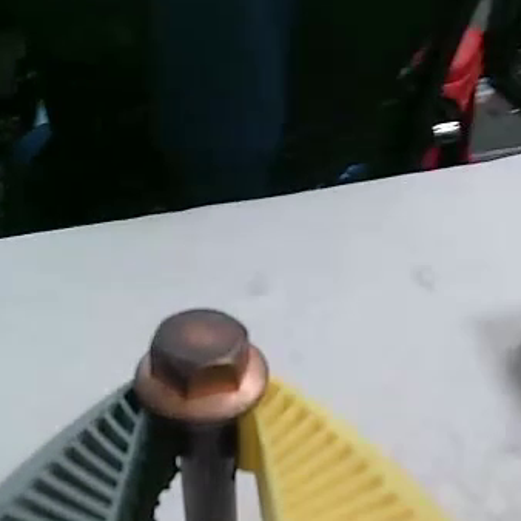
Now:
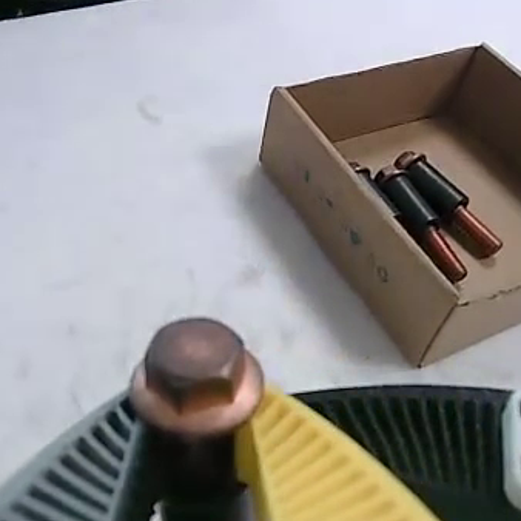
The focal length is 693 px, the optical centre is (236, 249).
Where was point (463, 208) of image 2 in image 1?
out of view
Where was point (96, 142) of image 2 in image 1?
[376, 304]
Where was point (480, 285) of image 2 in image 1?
out of view
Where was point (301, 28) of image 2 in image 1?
out of view
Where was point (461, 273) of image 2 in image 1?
out of view
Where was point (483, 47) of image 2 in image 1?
out of view
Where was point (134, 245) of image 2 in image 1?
[408, 403]
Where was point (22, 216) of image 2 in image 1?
[313, 364]
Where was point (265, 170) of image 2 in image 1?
out of view
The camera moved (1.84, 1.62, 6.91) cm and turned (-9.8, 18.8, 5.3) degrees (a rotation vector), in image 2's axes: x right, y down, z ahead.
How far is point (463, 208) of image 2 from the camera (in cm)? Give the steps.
In image 1: out of view, so can't triangulate
Depth by eye ≈ 37.4 cm
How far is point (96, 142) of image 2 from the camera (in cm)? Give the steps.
In image 1: (376, 304)
Lens distortion: small
With the camera's turn undone = (376, 304) rotated by (9.8, -18.8, -5.3) degrees = (145, 182)
Parallax in x = 145 - 96 = 49 px
Pixels from centre = 145 - 236 = -91 px
Depth = (focal length × move right - pixels from centre × move ahead) / parallax = (693 × 1.84 - (-91) × 6.91) / 49 = (1275.12 - (-628.81)) / 49 = 1903.93 / 49 = 38.9 cm
